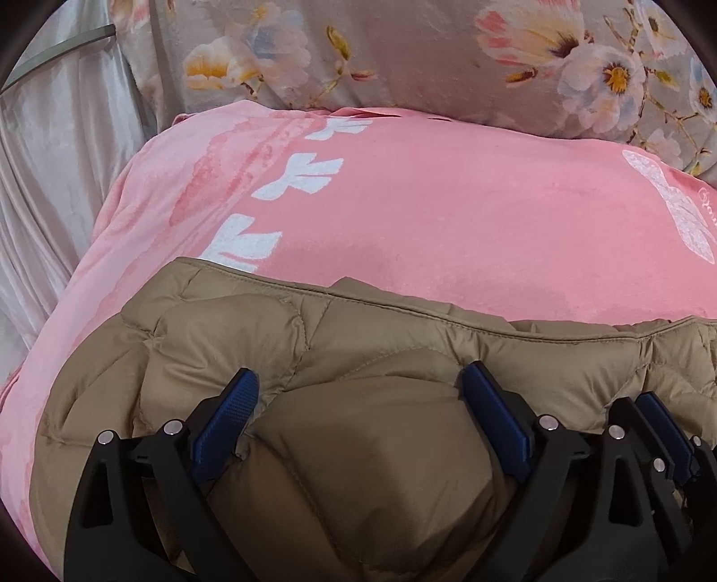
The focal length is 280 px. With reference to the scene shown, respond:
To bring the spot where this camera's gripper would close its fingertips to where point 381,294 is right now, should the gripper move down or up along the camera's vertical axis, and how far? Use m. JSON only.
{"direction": "up", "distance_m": 0.033}

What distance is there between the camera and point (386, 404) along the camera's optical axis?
3.37 inches

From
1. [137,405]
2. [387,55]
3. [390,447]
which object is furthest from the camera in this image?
[387,55]

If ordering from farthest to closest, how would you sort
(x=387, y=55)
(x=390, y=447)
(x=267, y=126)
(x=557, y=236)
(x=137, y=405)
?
1. (x=267, y=126)
2. (x=387, y=55)
3. (x=557, y=236)
4. (x=137, y=405)
5. (x=390, y=447)

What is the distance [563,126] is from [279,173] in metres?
0.485

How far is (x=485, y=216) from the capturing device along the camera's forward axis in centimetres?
22.2

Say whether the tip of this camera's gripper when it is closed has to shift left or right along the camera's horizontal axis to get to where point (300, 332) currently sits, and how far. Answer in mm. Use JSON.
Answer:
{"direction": "left", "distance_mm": 26}

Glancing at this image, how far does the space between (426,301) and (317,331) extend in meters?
0.052

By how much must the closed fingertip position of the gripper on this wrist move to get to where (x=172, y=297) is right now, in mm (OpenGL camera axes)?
(-106, 31, -2)

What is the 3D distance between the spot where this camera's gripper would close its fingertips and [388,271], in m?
0.087

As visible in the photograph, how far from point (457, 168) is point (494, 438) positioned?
0.927 feet

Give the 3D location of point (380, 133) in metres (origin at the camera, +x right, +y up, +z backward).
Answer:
(0.032, 0.228, -0.354)

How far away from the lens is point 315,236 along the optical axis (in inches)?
9.34

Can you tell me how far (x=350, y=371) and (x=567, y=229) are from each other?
0.232 metres

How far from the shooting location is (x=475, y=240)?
20.6 centimetres

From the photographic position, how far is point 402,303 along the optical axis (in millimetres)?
125

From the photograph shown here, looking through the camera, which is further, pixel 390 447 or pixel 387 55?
pixel 387 55

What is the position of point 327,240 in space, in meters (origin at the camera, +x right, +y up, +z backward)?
(-0.026, 0.043, -0.231)

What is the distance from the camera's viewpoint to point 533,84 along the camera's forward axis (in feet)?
0.883

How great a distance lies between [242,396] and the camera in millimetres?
91

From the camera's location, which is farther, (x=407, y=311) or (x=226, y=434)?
(x=407, y=311)

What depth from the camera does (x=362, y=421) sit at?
0.079 meters

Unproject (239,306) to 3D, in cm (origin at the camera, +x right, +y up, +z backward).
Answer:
(-5.7, -0.8, -12.2)

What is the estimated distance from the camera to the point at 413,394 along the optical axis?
3.56 inches

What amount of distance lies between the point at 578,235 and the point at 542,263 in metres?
0.066

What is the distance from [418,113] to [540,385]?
47.7cm

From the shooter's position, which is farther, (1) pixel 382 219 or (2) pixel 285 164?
(2) pixel 285 164
